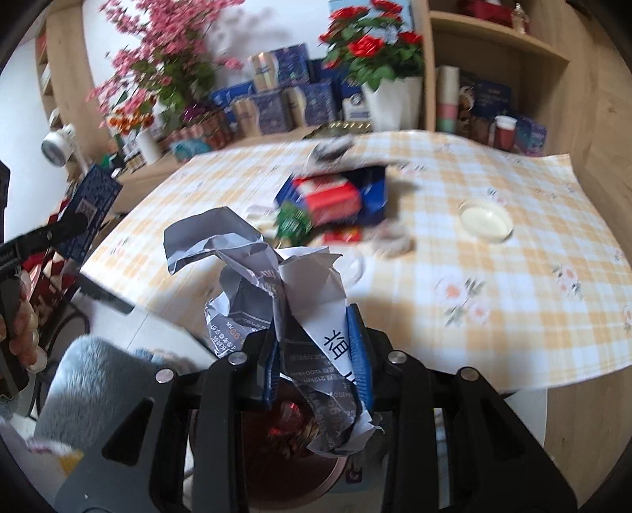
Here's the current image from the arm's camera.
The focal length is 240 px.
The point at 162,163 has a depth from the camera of 97.0 cm.
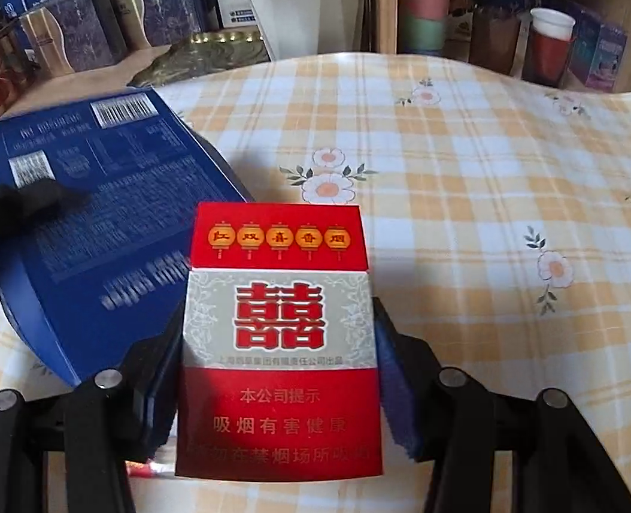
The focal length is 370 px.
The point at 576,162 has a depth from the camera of 28.5 cm.
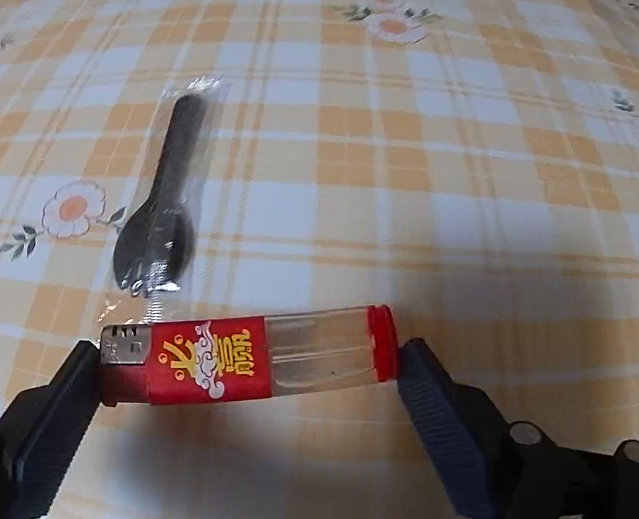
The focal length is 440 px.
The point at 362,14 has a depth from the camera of 24.6 cm.
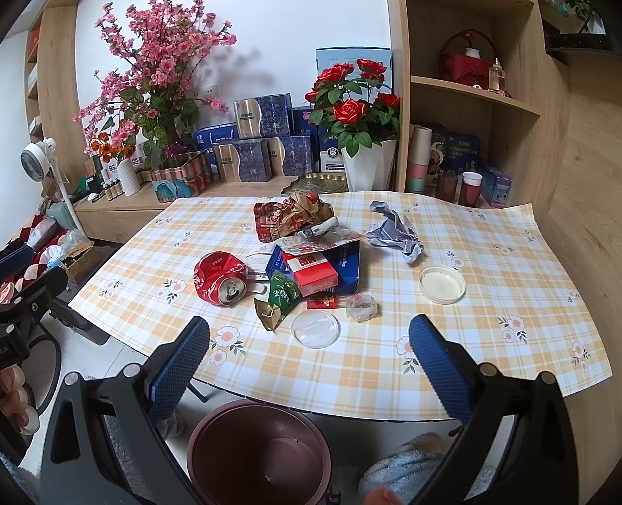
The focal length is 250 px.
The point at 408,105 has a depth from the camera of 51.1 cm.
